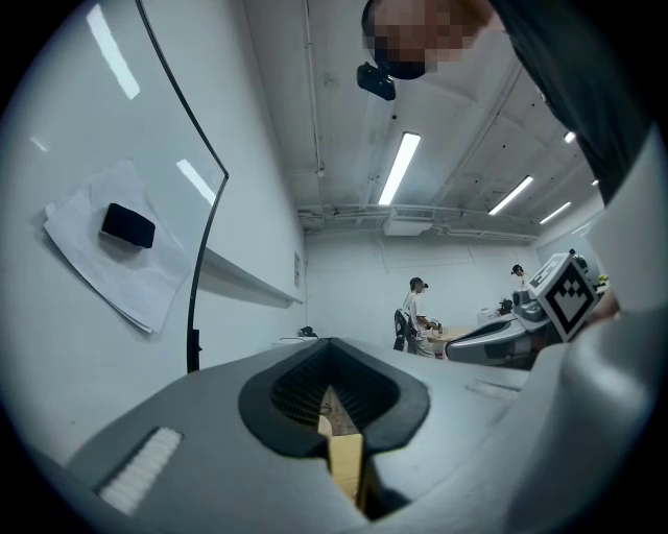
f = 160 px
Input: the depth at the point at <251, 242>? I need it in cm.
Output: 107.6 cm.
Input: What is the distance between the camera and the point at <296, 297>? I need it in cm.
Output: 242.5 cm.
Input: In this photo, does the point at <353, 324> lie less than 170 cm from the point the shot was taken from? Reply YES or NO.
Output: NO.
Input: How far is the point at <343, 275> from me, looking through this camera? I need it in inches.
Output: 130.9 in.
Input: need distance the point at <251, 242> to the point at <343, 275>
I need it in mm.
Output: 2424 mm.
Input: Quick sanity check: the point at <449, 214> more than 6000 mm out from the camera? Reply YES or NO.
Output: NO.
